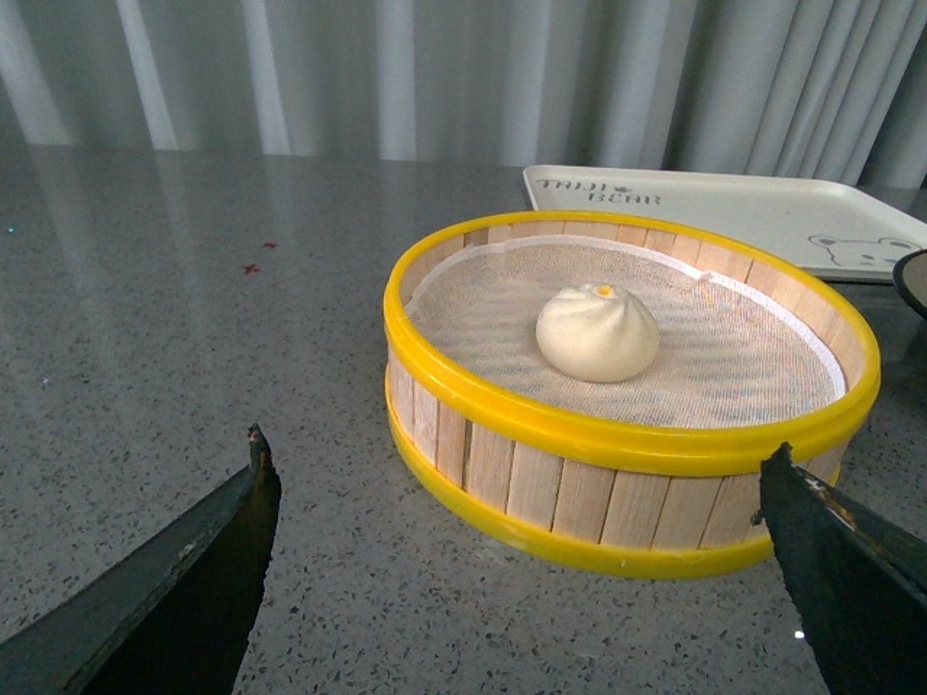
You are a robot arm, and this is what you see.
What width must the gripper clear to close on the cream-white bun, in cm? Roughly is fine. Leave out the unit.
6

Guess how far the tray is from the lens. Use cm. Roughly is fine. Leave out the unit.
57

